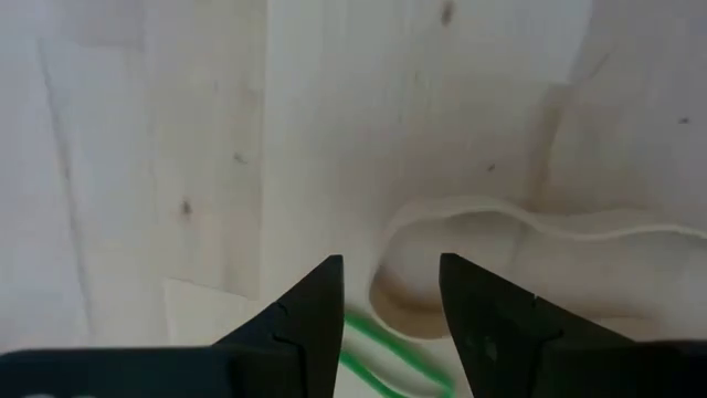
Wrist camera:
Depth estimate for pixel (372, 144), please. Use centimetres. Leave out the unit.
12.0
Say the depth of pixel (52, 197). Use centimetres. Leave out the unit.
16.0
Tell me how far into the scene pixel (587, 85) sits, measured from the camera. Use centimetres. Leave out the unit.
10.0
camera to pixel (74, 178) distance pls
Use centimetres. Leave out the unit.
15.4
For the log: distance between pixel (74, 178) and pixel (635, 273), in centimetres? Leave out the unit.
21.7
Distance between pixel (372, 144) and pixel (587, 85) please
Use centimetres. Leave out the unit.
6.4
